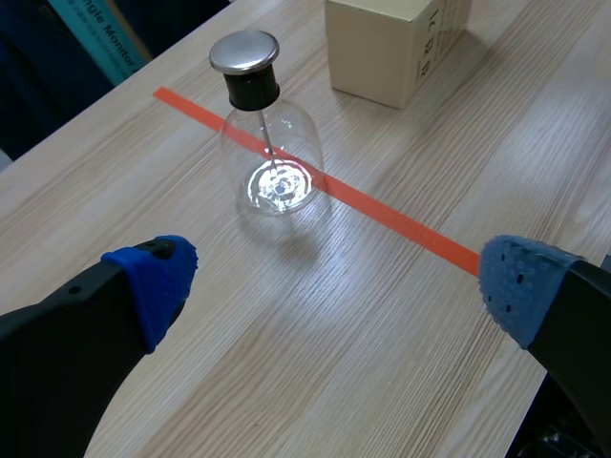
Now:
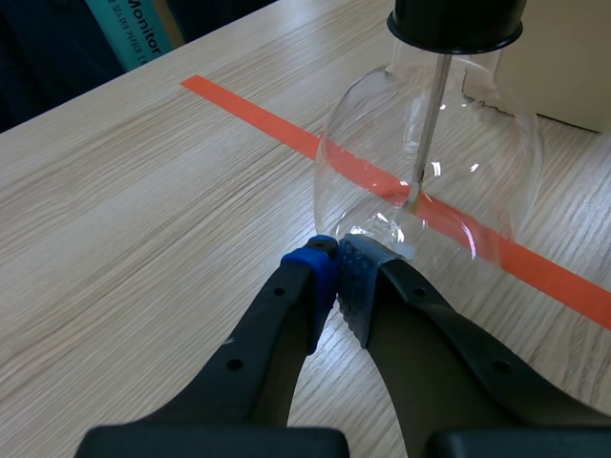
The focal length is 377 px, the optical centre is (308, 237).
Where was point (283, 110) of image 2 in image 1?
[219, 109]
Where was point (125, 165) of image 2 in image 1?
[126, 155]
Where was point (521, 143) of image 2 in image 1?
[355, 120]
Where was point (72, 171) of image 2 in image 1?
[94, 162]
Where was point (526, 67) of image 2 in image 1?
[354, 73]
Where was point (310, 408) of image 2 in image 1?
[231, 262]
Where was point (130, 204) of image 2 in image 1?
[133, 178]
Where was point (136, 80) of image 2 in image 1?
[121, 94]
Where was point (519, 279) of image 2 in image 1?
[334, 196]
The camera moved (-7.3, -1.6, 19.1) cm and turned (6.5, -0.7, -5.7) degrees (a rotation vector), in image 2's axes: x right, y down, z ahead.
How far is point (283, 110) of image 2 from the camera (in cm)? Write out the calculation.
In image 1: (219, 109)
Lens distortion: small
Corrected for the turn = (219, 109) rotated by (-6.5, 0.7, 5.7) degrees = (237, 148)
Parallax in x = 237 - 283 = -46 px
Pixels from centre = 237 - 308 = -71 px
Depth = (focal length * move right - pixels from centre * move ahead) / parallax = (377 * (-7.3) - (-71) * 19.1) / (-46) = (-2752.1 - (-1356.1)) / (-46) = -1396 / (-46) = 30.3 cm
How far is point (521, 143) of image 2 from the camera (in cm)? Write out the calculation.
In image 1: (355, 120)
Lens distortion: small
Corrected for the turn = (355, 120) rotated by (-6.5, 0.7, 5.7) degrees = (367, 171)
Parallax in x = 367 - 521 = -154 px
Pixels from centre = 367 - 308 = 59 px
Depth = (focal length * move right - pixels from centre * move ahead) / parallax = (377 * (-7.3) - 59 * 19.1) / (-154) = (-2752.1 - 1126.9) / (-154) = -3879 / (-154) = 25.2 cm
